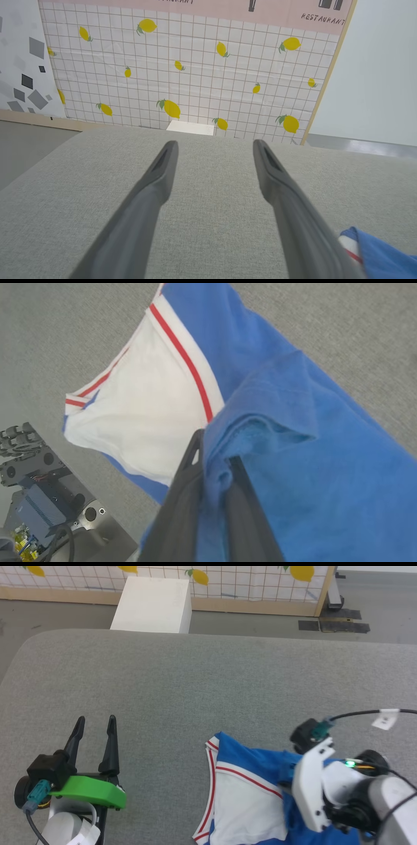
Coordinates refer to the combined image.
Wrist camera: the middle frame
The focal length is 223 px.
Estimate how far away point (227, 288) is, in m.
0.162
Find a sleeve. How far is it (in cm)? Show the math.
Pixel: (139, 420)
Opposite edges: (105, 453), (199, 348)
Size in pixels = √((199 - 105)² + (453 - 348)²) = 141 px
Real size ≈ 11.7 cm
Depth = focal length · real size / size in pixels = 223 · 11.7 / 141 = 18.5 cm
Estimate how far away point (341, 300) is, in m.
0.155
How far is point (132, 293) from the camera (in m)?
0.186
